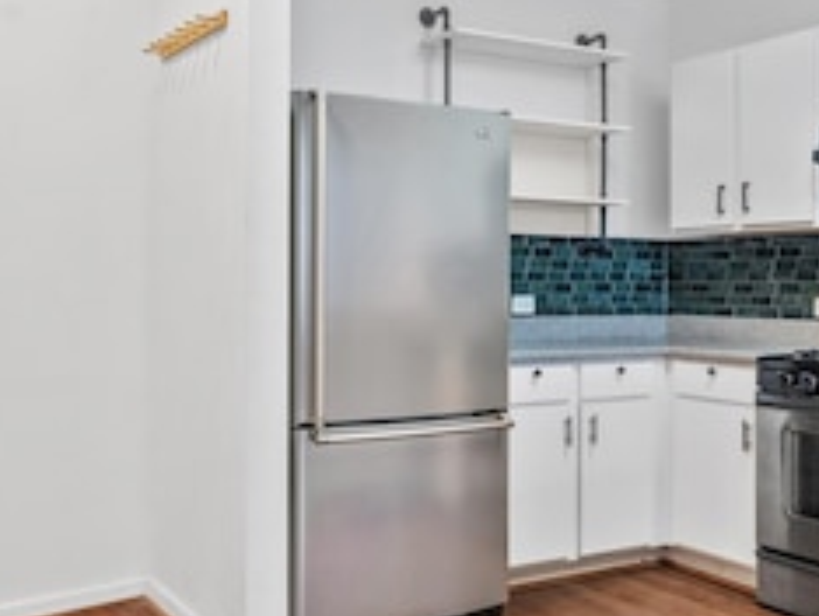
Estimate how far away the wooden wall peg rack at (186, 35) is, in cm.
318.8
